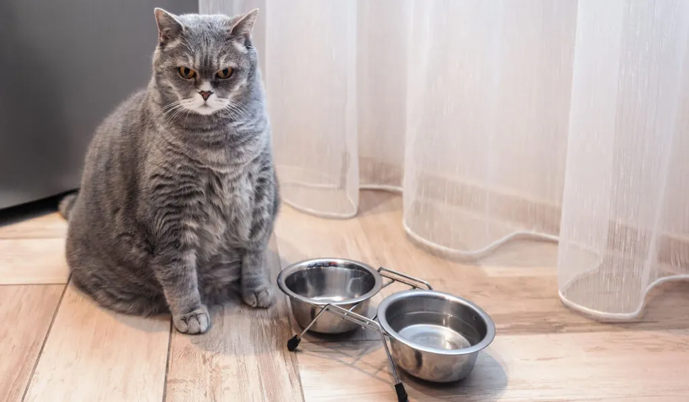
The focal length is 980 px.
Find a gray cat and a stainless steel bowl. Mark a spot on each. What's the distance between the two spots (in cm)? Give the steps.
Gray cat: pixel (181, 182), depth ≈ 110.5 cm
Stainless steel bowl: pixel (434, 334), depth ≈ 111.3 cm
Difference across the image ≈ 33.2 cm
Depth difference = 111.3 - 110.5 = 0.8 cm
Distance = sqrt(difference across the image^2 + depth difference^2) = sqrt(33.2^2 + 0.8^2) = 33.2 cm
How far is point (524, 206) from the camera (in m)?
1.363
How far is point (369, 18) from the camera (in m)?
1.462
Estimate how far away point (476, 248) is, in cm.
131.4
